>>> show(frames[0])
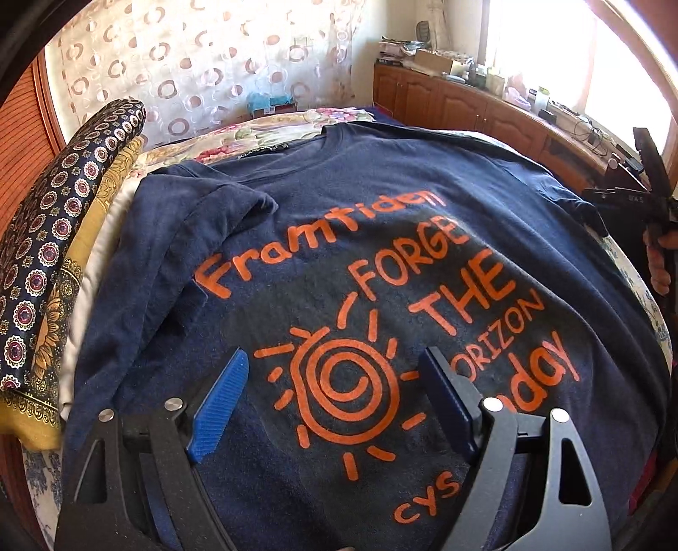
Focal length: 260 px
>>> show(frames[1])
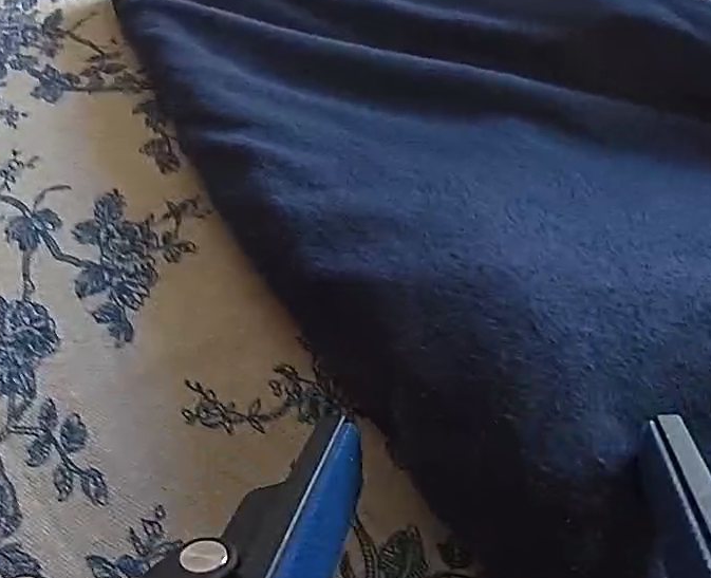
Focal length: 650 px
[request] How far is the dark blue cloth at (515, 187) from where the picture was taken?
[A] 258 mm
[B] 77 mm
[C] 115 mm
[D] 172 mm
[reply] D
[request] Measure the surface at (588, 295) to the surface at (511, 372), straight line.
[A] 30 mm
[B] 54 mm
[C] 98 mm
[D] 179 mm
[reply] A
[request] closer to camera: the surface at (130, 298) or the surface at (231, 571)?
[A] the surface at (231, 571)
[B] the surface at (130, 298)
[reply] A
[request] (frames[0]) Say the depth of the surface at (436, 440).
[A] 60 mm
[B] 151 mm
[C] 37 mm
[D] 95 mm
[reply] D
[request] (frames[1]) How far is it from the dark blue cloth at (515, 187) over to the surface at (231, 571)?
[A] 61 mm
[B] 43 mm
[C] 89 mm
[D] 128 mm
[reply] D
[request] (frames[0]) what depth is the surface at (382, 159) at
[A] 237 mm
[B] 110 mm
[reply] A
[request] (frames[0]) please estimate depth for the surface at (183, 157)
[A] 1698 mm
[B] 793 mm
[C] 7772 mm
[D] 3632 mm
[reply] B
